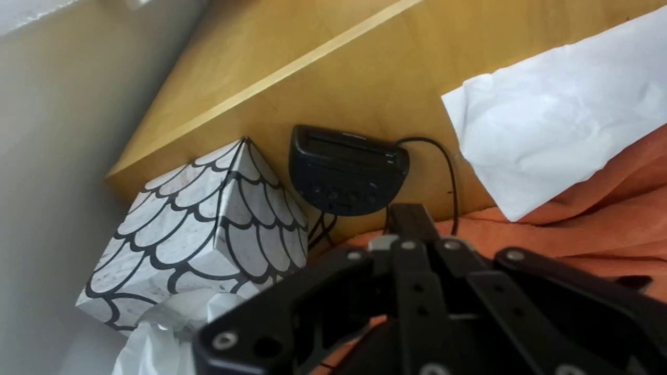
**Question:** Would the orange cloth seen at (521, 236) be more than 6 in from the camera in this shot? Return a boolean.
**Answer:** true

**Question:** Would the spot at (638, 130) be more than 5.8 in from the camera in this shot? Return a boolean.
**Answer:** true

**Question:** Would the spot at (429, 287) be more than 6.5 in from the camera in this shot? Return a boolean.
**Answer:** false

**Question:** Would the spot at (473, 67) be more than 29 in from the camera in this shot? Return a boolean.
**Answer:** false

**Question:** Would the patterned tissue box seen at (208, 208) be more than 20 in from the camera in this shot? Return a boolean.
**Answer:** false

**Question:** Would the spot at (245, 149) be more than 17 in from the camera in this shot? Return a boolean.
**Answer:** false

